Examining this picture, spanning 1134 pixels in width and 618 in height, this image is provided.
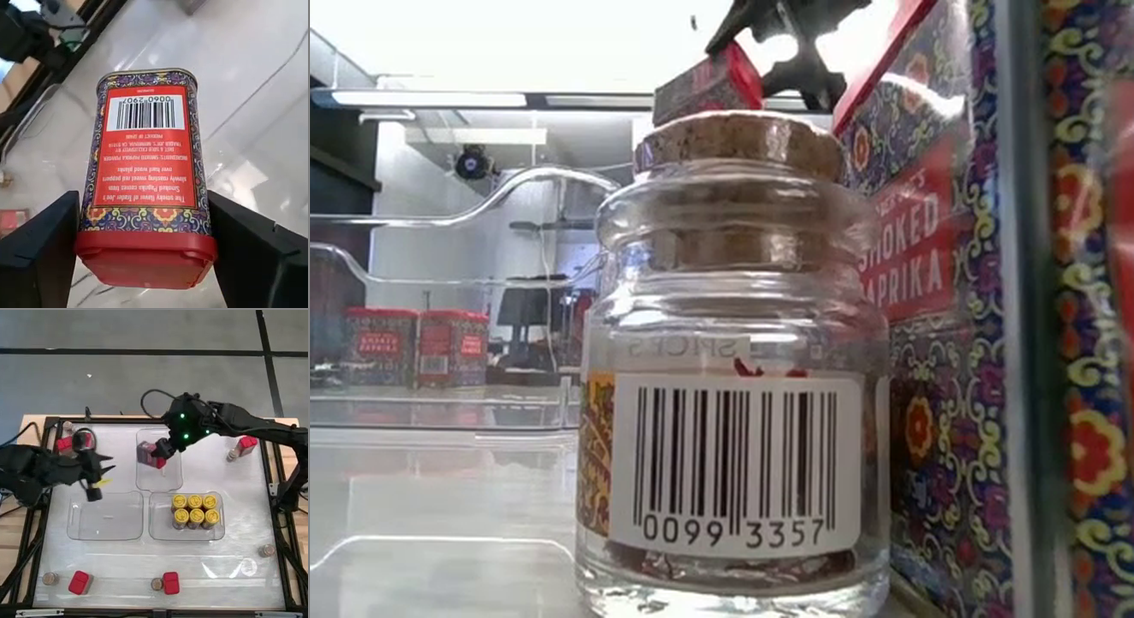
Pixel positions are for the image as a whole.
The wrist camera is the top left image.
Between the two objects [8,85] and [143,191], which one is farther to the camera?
[8,85]

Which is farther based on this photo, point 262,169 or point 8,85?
point 8,85

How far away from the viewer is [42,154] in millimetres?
543

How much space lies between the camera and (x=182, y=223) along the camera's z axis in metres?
0.087

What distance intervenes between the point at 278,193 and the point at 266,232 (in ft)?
0.949

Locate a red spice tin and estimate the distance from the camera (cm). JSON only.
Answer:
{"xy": [143, 171], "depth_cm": 9.6}

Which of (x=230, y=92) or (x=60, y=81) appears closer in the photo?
(x=230, y=92)

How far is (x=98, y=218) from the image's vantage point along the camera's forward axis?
0.087 m

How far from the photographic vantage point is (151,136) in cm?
10.4

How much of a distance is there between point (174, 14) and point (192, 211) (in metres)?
0.434

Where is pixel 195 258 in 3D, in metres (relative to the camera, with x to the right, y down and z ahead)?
(0.012, 0.031, 0.085)

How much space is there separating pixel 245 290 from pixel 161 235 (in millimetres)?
26

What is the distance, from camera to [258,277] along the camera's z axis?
0.236ft

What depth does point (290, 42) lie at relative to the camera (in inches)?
14.25

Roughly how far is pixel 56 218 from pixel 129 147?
38 millimetres

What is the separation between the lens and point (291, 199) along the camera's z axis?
33.3 centimetres

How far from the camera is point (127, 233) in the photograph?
0.084m

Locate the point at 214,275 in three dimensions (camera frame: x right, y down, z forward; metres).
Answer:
(0.073, 0.151, 0.354)
